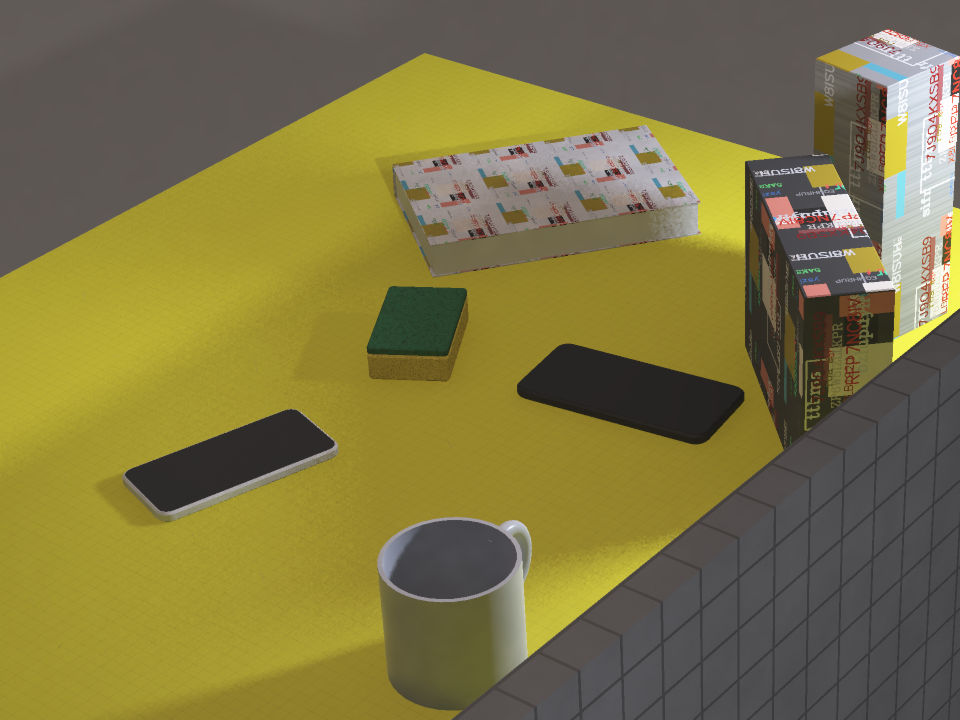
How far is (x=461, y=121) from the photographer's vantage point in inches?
85.64

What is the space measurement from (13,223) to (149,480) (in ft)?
8.050

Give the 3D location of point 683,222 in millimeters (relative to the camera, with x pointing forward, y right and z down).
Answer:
(1960, 165, -111)

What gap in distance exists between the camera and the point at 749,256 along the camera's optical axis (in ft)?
5.753

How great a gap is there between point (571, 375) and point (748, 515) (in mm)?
821

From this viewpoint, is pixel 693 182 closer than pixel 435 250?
No

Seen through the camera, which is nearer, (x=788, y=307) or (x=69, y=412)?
(x=788, y=307)

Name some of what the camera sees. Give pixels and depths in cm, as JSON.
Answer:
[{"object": "sponge", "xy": [418, 333], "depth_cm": 180.0}]

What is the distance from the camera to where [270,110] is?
4.385m

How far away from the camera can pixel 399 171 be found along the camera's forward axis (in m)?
2.030

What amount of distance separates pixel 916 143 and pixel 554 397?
0.317m

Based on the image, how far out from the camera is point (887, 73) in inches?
67.34

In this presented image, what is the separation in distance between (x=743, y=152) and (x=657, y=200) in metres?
0.164

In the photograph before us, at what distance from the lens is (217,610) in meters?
1.565

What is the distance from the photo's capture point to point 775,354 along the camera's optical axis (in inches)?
66.33

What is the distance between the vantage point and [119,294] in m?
1.935

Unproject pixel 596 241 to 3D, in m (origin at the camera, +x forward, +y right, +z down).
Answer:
(1.950, 0.094, -0.095)

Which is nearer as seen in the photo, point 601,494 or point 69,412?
point 601,494
